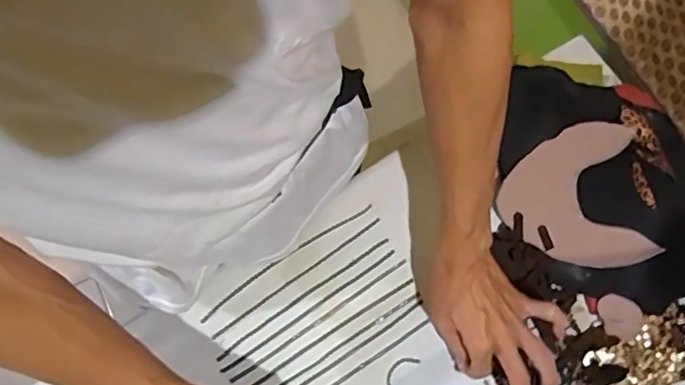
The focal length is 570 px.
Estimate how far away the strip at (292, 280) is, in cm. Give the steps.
Edge pixels: (203, 323), (363, 210)
True span ≈ 22.6 cm
Apparent span = √((363 - 203)² + (323 - 210)²) = 196 px
Depth = focal length · true span / apparent span = 570 · 22.6 / 196 = 65.7 cm
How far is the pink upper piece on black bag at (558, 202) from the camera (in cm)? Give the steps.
Edge pixels: (498, 191), (664, 250)
True span ≈ 20.2 cm
Apparent span = √((664 - 498)² + (250 - 191)²) = 176 px
Depth = focal length · true span / apparent span = 570 · 20.2 / 176 = 65.4 cm
